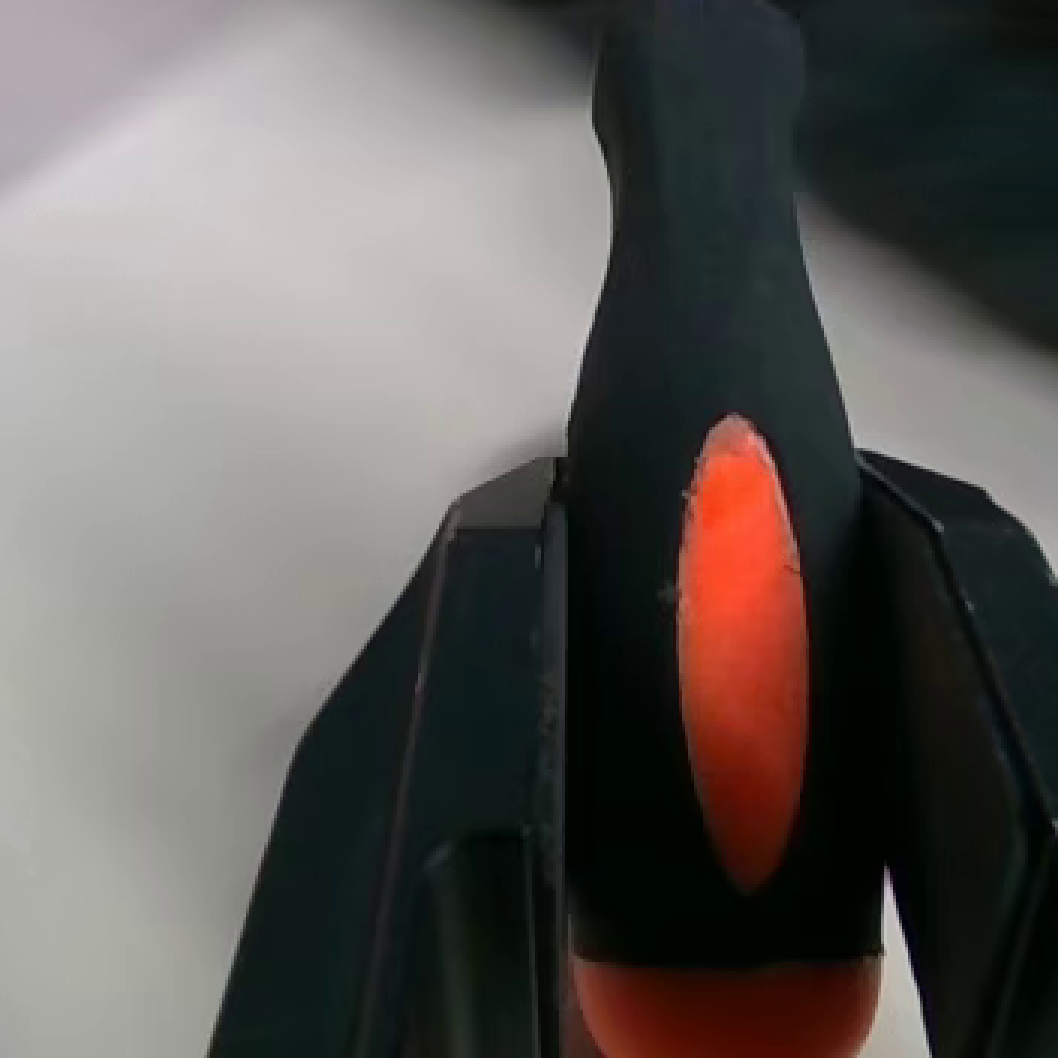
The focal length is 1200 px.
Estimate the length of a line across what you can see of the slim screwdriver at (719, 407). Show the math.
Actual span ≈ 1.9 cm
Endpoints: (571, 409), (842, 407)
Apparent span = √((842 - 571)² + (409 - 407)²) = 271 px
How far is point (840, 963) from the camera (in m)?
0.075
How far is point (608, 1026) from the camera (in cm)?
7.6
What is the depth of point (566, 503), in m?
0.083
